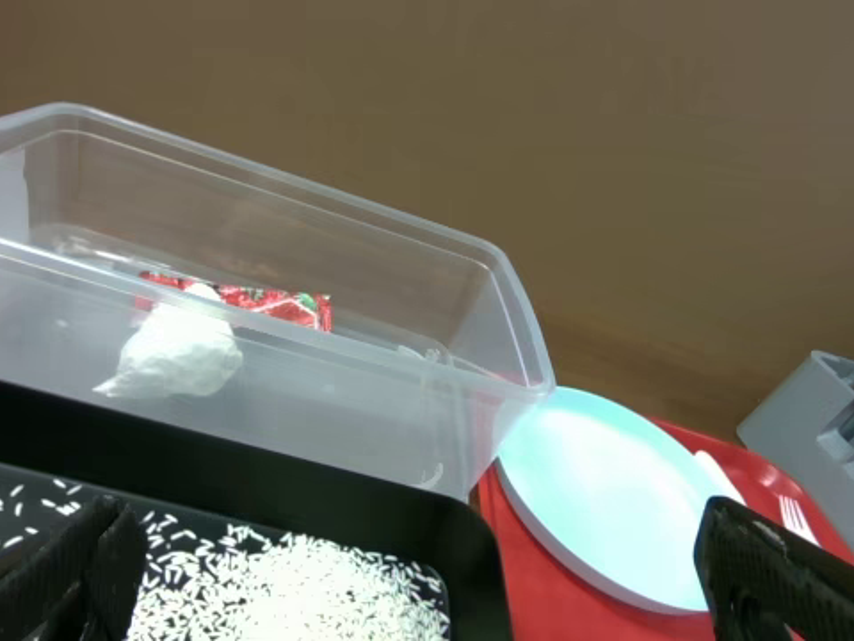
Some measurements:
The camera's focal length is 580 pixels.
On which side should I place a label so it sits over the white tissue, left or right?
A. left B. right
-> A. left
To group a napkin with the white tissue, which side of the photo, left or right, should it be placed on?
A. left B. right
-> A. left
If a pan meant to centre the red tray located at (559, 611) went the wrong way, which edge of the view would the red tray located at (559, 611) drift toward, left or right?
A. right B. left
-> A. right
